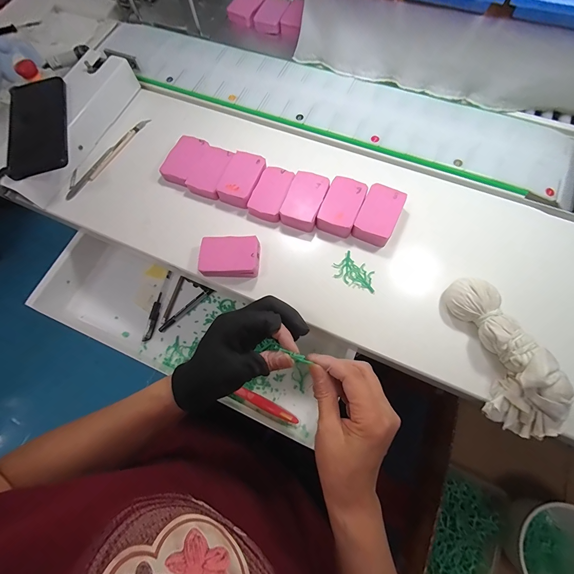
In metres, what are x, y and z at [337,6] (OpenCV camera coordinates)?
(0.069, -0.386, 0.402)

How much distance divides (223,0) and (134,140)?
1.147ft

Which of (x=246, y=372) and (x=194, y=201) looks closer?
(x=246, y=372)

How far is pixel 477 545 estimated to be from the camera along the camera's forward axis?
0.438 metres

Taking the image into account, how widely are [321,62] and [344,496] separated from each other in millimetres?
582

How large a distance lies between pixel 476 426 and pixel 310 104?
2.071 feet

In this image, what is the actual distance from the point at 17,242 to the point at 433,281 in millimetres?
1615

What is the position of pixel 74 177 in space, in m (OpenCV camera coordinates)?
(-0.315, -0.161, 0.432)

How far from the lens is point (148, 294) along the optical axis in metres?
0.483

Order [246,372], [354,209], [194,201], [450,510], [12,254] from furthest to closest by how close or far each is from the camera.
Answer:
[12,254], [450,510], [194,201], [354,209], [246,372]

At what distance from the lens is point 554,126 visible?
40.8cm

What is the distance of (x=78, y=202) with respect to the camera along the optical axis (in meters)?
0.423

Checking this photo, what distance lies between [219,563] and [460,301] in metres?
0.310

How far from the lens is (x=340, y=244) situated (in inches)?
14.59

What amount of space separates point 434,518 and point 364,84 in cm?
64.0

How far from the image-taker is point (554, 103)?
0.402m

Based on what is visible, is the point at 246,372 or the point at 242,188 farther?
the point at 242,188

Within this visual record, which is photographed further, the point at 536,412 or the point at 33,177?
the point at 33,177

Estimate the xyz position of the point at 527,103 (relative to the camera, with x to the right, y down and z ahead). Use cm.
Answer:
(33.7, -25.7, 40.9)

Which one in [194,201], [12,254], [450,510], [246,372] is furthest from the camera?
[12,254]

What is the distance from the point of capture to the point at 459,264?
36.1cm

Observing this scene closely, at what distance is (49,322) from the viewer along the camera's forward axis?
1.374 metres

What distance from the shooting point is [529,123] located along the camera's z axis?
411 millimetres
